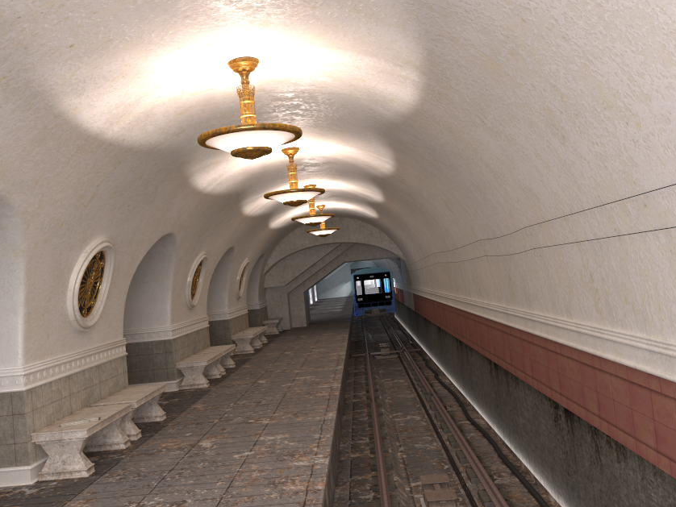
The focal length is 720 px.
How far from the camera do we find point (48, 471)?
7560mm

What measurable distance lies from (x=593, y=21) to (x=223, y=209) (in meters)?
11.2

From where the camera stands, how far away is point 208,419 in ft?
33.5

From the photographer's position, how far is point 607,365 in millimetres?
5960

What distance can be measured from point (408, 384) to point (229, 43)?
14002 mm

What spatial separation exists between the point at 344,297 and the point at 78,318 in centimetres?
5419

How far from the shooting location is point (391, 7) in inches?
199

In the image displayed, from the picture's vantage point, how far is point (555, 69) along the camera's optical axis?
440 centimetres

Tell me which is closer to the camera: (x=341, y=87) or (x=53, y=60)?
(x=53, y=60)

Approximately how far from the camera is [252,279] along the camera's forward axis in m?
25.4

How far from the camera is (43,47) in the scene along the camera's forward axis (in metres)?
5.09

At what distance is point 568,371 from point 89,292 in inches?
233

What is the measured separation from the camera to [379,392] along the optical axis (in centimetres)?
1726

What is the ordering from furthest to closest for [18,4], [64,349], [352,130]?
[352,130], [64,349], [18,4]

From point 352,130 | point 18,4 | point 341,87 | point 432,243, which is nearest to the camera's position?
point 18,4

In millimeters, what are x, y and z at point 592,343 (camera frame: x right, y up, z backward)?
(2196, -778, -6244)

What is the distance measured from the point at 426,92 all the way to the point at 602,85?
2743 mm

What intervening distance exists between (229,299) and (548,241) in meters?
13.9

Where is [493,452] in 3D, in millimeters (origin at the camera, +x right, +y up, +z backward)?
(2345, -3009, -10940)

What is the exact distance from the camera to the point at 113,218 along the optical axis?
30.1 ft

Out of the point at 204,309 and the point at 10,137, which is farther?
the point at 204,309

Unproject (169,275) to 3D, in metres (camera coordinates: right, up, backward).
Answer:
(-3.15, -0.41, -13.35)

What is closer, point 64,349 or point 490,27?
point 490,27
